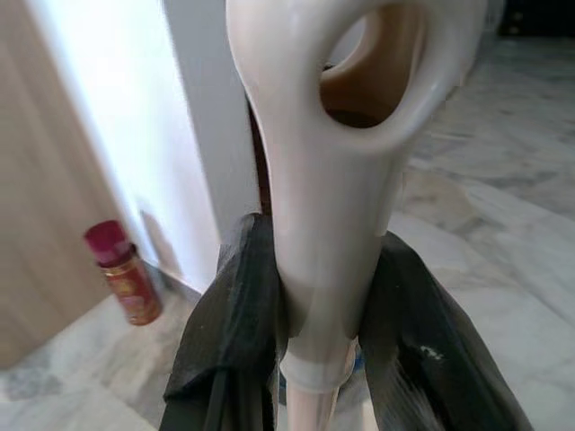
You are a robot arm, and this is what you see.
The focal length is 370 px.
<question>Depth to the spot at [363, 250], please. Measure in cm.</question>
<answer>roughly 6.5 cm</answer>
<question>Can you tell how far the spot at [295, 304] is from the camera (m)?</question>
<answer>roughly 0.075 m</answer>
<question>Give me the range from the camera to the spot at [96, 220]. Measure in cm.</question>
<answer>roughly 104.2 cm</answer>
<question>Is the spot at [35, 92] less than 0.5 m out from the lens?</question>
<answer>no</answer>
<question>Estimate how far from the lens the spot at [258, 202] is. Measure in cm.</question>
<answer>roughly 90.3 cm</answer>
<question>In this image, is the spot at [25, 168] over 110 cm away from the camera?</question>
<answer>no</answer>
